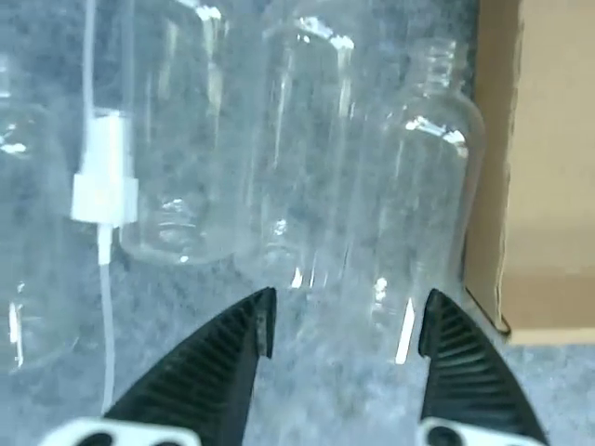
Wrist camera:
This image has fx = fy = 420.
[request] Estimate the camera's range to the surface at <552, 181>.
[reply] ~17.2 centimetres
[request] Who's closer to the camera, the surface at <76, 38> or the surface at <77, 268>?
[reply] the surface at <76, 38>
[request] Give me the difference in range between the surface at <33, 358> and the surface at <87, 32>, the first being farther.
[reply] ~3.5 centimetres
